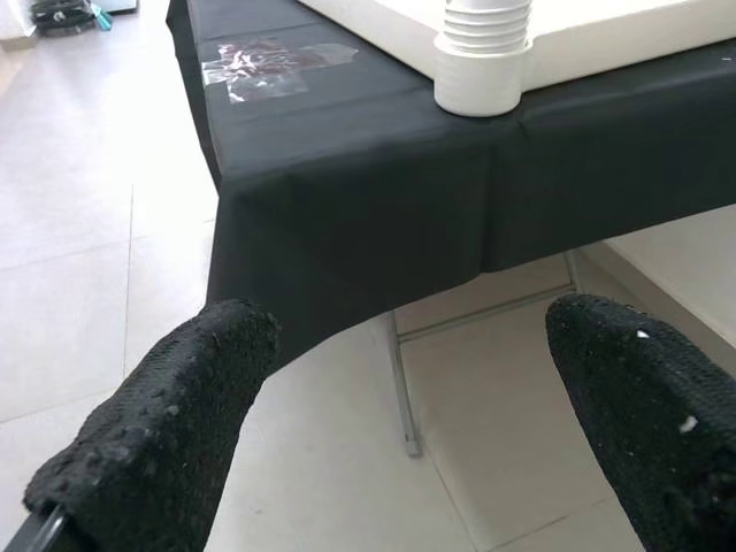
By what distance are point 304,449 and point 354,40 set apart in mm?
742

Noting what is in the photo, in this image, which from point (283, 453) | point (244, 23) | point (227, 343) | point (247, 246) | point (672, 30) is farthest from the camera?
point (283, 453)

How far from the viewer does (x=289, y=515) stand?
31.76 inches

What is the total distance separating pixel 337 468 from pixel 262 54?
72.9 cm

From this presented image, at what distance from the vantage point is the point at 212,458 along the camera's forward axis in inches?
2.84

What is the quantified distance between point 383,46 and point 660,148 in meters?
0.215

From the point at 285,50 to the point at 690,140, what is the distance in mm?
311

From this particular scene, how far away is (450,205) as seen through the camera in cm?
28.0

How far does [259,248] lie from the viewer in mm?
255

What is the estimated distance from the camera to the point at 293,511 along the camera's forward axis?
81.3cm

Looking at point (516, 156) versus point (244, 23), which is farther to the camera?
point (244, 23)

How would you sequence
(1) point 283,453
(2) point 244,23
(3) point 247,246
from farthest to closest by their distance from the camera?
(1) point 283,453, (2) point 244,23, (3) point 247,246

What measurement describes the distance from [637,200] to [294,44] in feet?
0.992

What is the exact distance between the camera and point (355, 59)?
36.5 centimetres

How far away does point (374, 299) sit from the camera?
301 mm

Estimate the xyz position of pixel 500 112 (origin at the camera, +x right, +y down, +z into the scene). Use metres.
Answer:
(0.072, -0.093, 0.270)

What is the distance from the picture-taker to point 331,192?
0.254 m

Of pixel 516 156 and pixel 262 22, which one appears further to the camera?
pixel 262 22

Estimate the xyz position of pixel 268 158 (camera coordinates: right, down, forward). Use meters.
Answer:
(-0.058, -0.062, 0.250)

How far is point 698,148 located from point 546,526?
706mm

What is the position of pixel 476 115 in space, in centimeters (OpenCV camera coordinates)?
(5.8, -9.1, 27.0)

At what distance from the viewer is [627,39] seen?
301mm
